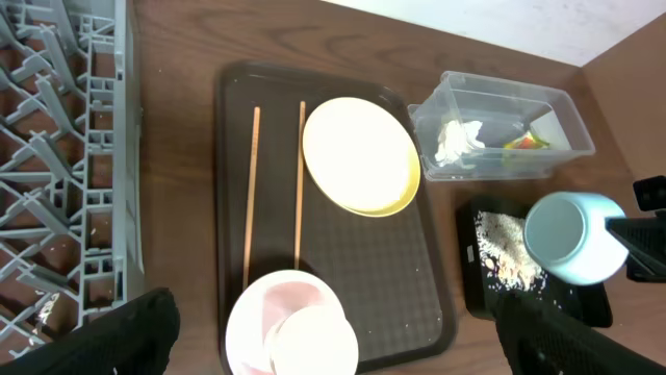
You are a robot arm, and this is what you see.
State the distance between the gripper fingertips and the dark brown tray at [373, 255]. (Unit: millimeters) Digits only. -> 357
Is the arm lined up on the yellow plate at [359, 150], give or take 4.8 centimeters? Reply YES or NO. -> NO
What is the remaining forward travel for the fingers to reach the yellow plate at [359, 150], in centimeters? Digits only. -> 39.7
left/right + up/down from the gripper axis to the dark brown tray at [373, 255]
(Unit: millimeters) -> right by 49; down by 203
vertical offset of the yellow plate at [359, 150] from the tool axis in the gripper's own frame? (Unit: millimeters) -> down by 96
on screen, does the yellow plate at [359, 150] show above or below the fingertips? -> above
